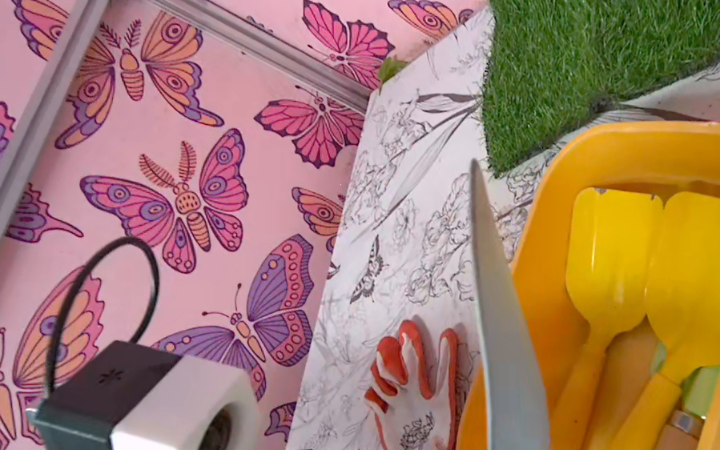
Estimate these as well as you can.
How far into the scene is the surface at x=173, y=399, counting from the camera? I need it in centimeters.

16.1

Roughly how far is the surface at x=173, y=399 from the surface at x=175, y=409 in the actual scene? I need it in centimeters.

0.4

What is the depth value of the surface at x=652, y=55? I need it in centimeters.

34.7

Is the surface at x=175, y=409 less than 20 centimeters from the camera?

yes

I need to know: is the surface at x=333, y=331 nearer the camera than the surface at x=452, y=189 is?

no

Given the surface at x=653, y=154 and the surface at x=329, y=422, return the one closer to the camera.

surface at x=653, y=154

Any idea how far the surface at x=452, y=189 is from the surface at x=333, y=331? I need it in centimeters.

26.5

